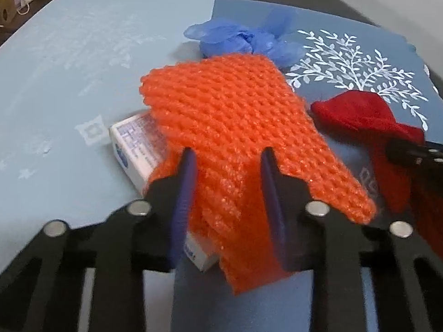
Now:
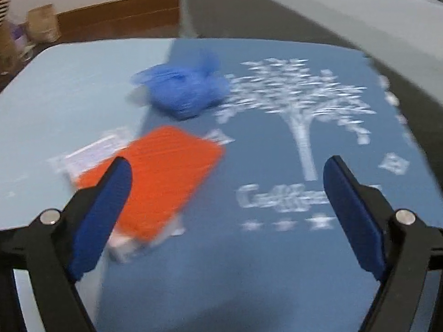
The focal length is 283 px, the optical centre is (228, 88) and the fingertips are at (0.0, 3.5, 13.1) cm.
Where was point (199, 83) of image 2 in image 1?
[272, 45]
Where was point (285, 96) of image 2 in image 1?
[346, 71]
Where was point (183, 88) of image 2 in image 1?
[253, 48]
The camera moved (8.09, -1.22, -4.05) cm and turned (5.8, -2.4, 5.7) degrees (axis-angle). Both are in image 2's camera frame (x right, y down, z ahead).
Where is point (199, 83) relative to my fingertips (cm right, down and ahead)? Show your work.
Same point in image 1: (272, 45)
Lens distortion: small
Without the rotation = (272, 45) rotated by (-5.8, 2.4, -5.7) degrees = (281, 69)
Parallax in x = 281 − 199 = 82 px
Pixels from centre = 281 − 228 = 53 px
Depth = (focal length × move right − pixels from centre × move ahead) ÷ parallax = (283 × 8.09 − 53 × (-4.05)) ÷ 82 = (2289.47 − (-214.65)) ÷ 82 = 2504.12 ÷ 82 = 30.5 cm
Right of the camera = (x − centre x) × depth ÷ focal length = (199 − 228) × 30.5 ÷ 283 = -3.1 cm
Down from the camera = (y − centre y) × depth ÷ focal length = (83 − 88) × 30.5 ÷ 283 = -0.5 cm
Offset = (right, down, depth) − fingertips = (-3.1, -0.5, 30.5) − (0.0, 3.5, 13.1) = (-3.1, -4.0, 17.4) cm
Between the fingers? no
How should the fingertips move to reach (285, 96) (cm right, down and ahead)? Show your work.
Same point in image 1: (346, 71)
Lens distortion: too large to triangulate
Depth ≈ 34.5 cm
Right of the camera = (x − centre x) × depth ÷ focal length = (285 − 228) × 34.5 ÷ 283 = 6.9 cm
Down from the camera = (y − centre y) × depth ÷ focal length = (96 − 88) × 34.5 ÷ 283 = 1.0 cm
Offset = (right, down, depth) − fingertips = (6.9, 1.0, 34.5) − (0.0, 3.5, 13.1) = (6.9, -2.5, 21.4) cm
Between the fingers? no
